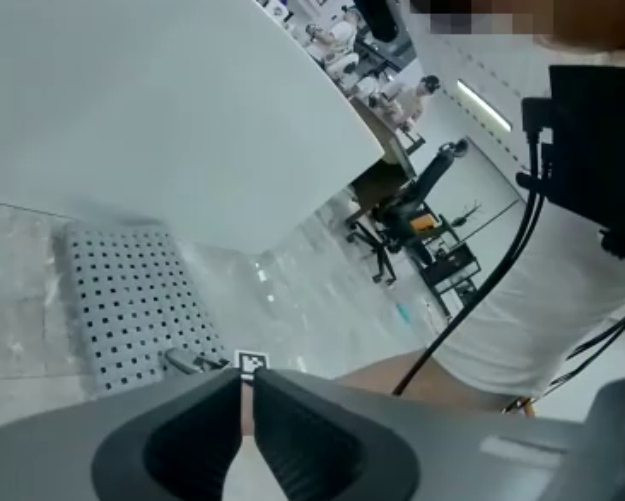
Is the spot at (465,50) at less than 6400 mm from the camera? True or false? True.
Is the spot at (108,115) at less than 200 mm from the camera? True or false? False.
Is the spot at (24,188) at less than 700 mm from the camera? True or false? True.
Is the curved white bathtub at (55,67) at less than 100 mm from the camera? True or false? False.
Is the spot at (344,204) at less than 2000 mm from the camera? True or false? False.
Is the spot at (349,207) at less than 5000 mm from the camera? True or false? True.
